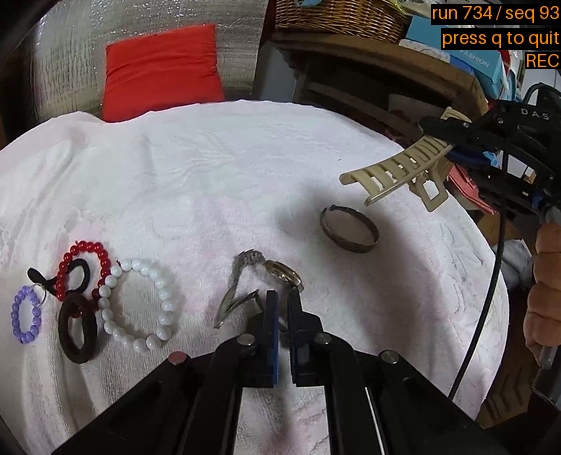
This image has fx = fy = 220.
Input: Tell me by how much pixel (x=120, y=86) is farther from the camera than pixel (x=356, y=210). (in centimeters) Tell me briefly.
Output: I'd say 19.3cm.
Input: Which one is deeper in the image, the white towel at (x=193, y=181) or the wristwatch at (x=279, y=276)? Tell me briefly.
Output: The farther one is the white towel.
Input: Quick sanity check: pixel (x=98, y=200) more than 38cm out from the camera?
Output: No
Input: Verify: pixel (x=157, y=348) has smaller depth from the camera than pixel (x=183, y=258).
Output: Yes
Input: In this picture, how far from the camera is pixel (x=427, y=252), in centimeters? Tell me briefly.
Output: Roughly 21.8cm.
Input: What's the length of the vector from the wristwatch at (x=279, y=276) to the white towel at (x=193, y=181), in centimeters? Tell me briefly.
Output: They're about 14.8cm apart.
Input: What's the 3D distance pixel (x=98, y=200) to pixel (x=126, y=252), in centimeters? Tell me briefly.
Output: About 10.2cm.
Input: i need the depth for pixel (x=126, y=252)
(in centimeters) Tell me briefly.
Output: Maybe 15.4cm.
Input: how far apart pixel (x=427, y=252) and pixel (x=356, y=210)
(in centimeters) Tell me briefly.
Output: ~10.3cm
